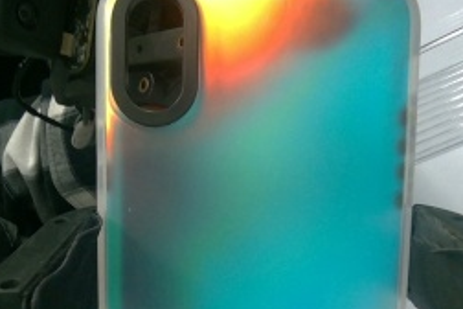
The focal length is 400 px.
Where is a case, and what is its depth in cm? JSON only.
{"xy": [254, 223], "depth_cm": 8.5}
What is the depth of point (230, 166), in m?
0.084
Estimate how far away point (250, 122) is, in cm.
8.2
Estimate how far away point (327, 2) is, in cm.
7.9
